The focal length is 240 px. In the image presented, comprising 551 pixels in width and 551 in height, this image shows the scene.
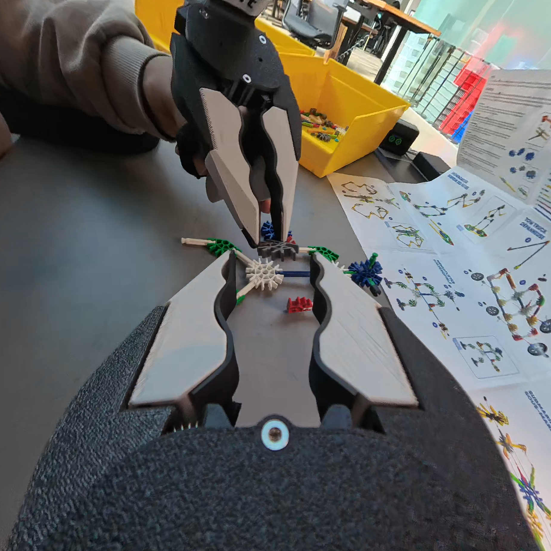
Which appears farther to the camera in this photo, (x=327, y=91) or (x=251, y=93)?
(x=327, y=91)

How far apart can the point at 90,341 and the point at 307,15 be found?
4.58 m

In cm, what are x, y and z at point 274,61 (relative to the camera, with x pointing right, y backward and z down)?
(-0.1, -18.4, -15.9)

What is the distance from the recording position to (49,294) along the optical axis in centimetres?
17.8

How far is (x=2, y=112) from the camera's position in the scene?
0.821 feet

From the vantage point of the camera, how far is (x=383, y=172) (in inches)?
20.24

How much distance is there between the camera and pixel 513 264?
13.16 inches

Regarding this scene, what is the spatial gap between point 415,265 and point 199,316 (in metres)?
0.34

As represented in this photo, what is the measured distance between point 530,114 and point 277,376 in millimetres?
466

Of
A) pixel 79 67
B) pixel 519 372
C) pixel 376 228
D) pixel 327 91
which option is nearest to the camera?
pixel 79 67

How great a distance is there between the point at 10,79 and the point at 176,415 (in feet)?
1.21

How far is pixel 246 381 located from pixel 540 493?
0.26m

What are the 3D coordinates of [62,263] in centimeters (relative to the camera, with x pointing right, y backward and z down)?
(-17.2, -19.5, -0.9)

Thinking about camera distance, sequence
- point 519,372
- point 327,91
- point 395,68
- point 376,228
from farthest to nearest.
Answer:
point 395,68
point 327,91
point 376,228
point 519,372

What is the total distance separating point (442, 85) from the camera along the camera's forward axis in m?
4.19

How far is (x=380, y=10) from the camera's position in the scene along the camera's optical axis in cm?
252.4

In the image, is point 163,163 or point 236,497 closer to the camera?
point 236,497

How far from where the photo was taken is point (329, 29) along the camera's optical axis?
286.3cm

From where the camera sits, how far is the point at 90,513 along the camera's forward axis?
0.132 feet

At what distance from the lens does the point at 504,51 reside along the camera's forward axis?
3335 mm

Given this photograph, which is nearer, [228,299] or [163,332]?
[163,332]

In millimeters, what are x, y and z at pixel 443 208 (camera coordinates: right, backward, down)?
(309, -449, -122)

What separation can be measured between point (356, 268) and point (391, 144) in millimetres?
492
